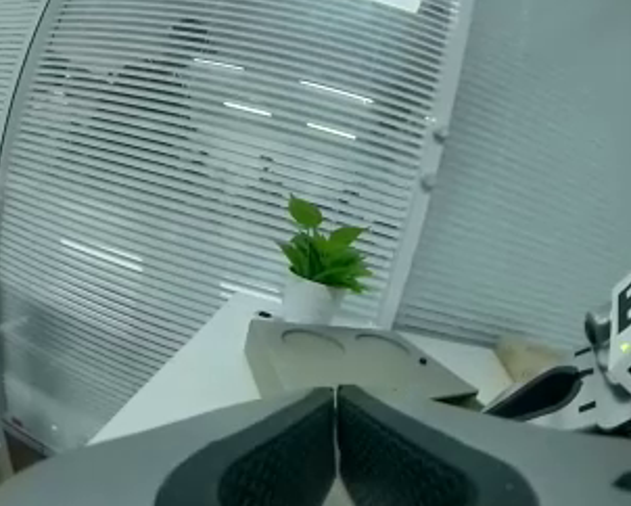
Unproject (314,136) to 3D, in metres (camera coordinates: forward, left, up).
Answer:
(0.632, 0.004, 0.242)

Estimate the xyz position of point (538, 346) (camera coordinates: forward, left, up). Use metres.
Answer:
(0.620, -0.514, -0.222)

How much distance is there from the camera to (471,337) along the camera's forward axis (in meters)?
0.68

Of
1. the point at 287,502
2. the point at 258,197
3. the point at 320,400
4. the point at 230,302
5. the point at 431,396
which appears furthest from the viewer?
the point at 258,197

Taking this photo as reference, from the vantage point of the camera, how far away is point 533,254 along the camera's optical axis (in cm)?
65.4

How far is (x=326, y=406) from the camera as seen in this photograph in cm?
10.0

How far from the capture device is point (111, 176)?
2.127 ft

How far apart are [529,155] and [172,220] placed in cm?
82.9

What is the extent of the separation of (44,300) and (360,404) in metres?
0.94

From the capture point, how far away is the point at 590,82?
0.60 metres

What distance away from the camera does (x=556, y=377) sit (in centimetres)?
18.8

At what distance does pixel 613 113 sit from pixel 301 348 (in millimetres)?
985

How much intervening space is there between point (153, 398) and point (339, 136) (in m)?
0.56

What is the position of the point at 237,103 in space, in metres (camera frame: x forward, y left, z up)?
(0.625, 0.169, 0.317)

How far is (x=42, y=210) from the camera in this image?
0.66 m

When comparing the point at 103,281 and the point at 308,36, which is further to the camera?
the point at 103,281

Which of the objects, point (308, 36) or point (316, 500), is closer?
point (316, 500)

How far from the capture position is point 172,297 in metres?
0.68

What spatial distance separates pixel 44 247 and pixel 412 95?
95.7cm

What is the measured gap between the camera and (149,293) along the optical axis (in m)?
0.68

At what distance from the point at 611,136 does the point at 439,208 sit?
0.56 meters

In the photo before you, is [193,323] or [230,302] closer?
[230,302]

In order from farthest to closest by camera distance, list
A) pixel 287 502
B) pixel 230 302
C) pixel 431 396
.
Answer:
1. pixel 230 302
2. pixel 431 396
3. pixel 287 502
